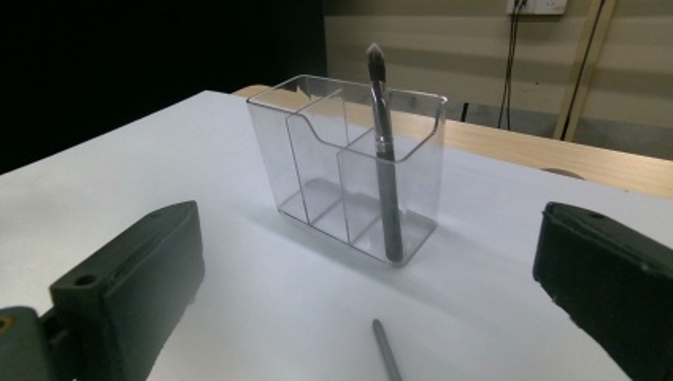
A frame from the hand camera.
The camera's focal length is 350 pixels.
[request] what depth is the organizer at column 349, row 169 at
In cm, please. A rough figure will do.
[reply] It's 21 cm away.
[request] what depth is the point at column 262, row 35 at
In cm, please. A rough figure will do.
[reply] It's 109 cm away.
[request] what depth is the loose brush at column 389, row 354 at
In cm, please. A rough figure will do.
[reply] It's 18 cm away.
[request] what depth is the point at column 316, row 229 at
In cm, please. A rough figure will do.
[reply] It's 27 cm away.
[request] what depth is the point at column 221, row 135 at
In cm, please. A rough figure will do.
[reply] It's 44 cm away.
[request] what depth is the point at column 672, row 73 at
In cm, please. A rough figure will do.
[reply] It's 101 cm away.
